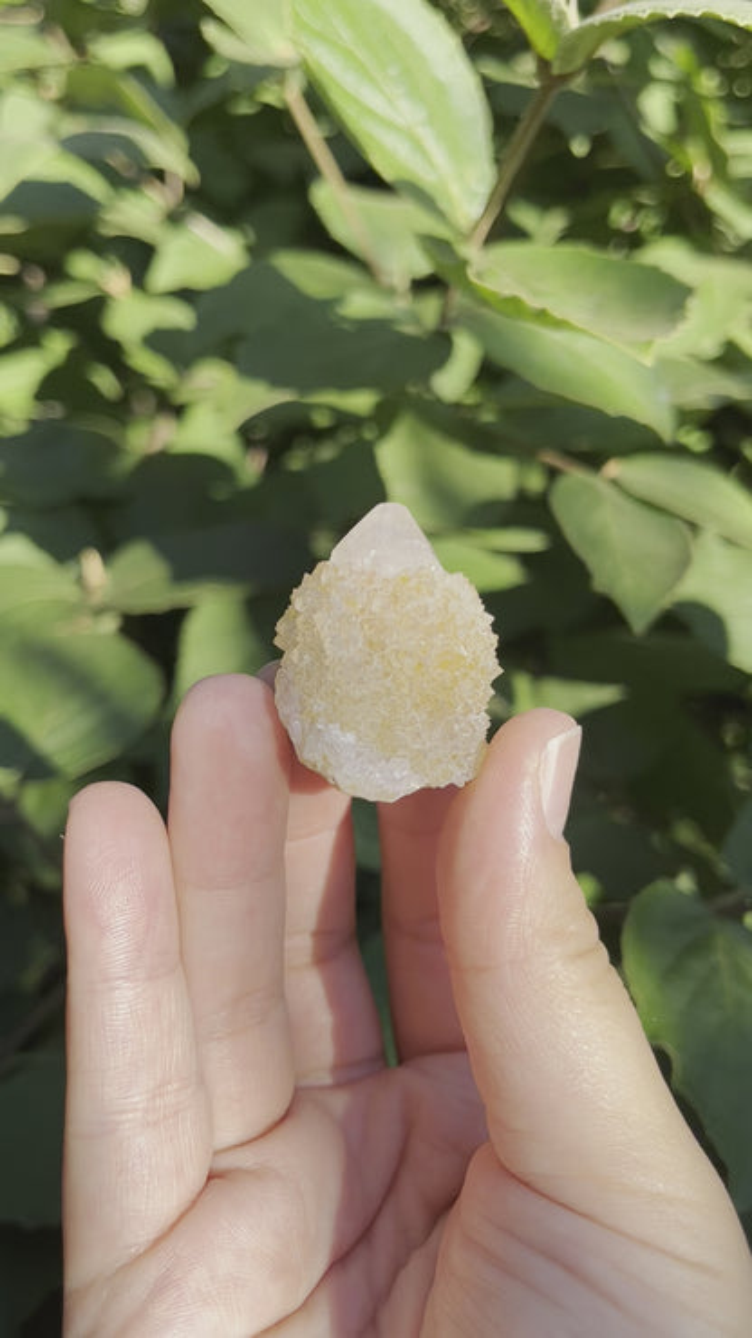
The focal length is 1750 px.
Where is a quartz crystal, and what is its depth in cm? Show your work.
Pixel: (387, 662)
Edges: (376, 507), (394, 796)
Apparent size = √((394 − 376)² + (796 − 507)²) = 290 px
Real size ≈ 3.5 cm
Depth = focal length × real size / apparent size = 1750 × 3.5 / 290 = 21.1 cm
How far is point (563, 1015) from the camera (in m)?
0.197
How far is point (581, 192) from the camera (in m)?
0.306
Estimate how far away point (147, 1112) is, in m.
0.212
